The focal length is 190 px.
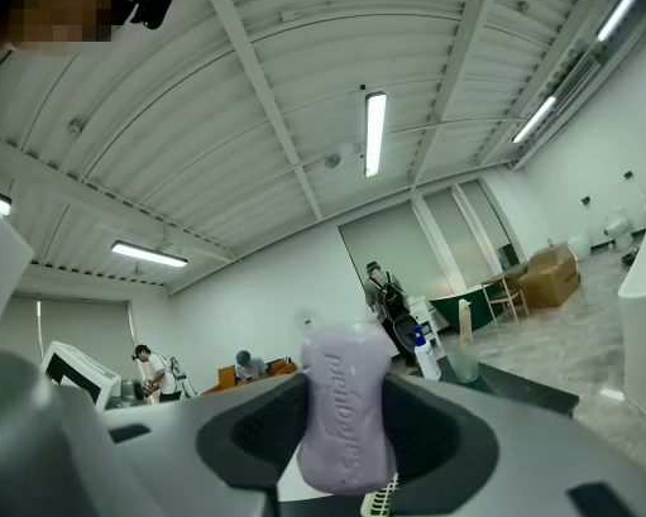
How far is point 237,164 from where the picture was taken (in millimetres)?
1900

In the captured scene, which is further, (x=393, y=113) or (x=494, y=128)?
(x=494, y=128)

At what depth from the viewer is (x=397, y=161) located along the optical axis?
107.75 inches

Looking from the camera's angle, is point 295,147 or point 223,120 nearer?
point 223,120

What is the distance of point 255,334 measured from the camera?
3.155 meters

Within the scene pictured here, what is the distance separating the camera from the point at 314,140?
1.971m

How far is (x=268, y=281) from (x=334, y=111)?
2.725m

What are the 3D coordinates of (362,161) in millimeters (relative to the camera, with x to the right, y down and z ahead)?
(527, -1390, 2539)

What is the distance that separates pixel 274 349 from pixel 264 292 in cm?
101.5

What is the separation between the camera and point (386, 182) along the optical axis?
3.194 meters

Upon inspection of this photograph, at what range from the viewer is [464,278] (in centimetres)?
285.4

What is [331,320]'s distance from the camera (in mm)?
3002

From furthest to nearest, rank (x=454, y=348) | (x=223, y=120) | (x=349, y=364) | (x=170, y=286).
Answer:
(x=170, y=286), (x=223, y=120), (x=454, y=348), (x=349, y=364)

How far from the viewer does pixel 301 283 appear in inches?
127.95

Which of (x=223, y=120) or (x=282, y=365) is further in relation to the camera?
(x=282, y=365)

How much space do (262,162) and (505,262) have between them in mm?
4493

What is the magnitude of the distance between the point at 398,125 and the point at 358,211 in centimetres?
163.8

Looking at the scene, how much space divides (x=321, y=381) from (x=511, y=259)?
4671 mm

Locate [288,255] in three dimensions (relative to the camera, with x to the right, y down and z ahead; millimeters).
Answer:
(-614, -50, 3420)

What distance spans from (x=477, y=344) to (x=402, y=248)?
1.995 metres

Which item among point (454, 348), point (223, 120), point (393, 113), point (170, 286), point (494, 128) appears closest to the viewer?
point (454, 348)

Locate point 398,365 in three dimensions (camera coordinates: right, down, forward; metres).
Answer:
(1.002, 1.437, 2.168)

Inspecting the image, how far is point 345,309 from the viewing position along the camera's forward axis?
9.891 feet
